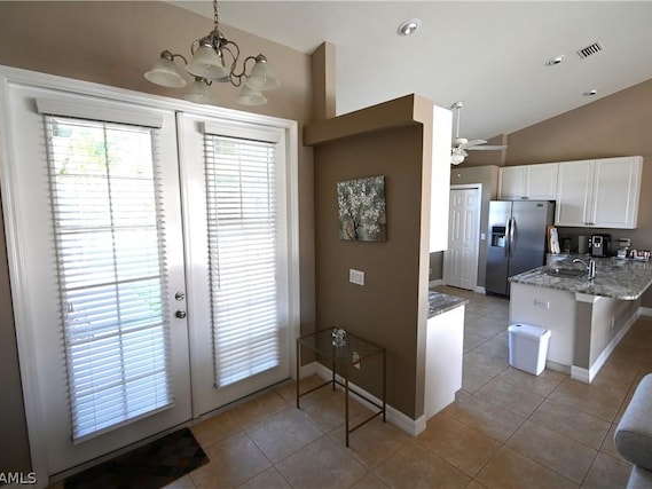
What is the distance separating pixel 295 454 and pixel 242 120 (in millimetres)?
2370

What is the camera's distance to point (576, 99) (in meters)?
4.75

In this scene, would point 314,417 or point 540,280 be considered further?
point 540,280

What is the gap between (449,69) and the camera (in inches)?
127

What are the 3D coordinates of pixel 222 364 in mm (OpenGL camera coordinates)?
(-805, -938, -2492)

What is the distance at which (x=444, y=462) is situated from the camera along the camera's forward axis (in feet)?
6.70

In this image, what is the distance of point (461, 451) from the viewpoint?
212 centimetres

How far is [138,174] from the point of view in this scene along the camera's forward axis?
2.00m

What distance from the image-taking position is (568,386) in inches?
113

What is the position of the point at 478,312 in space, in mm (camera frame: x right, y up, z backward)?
(2276, -1010, -4827)

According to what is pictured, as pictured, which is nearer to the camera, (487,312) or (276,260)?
(276,260)

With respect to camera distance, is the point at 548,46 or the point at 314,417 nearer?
the point at 314,417

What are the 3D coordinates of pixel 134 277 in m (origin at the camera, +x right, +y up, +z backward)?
(-1.22, -0.21, -2.04)

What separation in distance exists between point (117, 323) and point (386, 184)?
1986 mm

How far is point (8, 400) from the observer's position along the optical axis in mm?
1713

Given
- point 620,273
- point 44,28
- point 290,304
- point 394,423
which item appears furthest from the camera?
point 620,273

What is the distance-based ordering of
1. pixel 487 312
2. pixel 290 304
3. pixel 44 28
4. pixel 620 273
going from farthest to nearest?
pixel 487 312 > pixel 620 273 > pixel 290 304 > pixel 44 28

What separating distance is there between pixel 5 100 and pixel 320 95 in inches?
78.7

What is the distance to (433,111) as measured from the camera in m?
2.10

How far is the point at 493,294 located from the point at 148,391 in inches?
213

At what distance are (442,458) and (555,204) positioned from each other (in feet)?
15.1

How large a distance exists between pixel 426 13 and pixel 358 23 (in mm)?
504

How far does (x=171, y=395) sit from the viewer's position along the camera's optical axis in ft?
7.43
